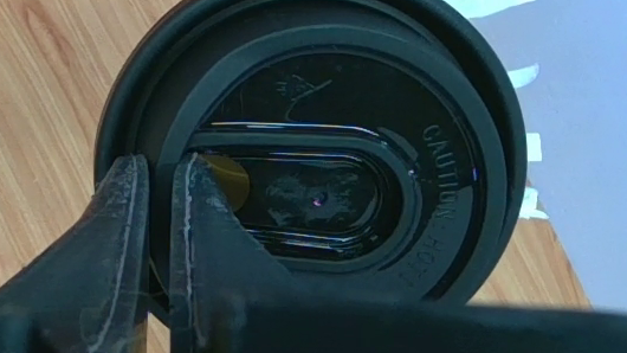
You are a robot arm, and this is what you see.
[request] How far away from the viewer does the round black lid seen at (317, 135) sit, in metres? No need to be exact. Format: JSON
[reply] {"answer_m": 0.15}
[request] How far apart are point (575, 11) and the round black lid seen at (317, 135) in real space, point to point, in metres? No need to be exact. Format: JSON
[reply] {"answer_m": 0.52}
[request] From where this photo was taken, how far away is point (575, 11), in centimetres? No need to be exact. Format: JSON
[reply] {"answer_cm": 61}
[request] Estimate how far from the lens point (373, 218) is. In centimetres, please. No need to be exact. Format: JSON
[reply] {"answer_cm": 16}
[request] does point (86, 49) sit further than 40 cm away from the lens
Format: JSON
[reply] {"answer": true}
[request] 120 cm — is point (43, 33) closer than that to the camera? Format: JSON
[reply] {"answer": true}
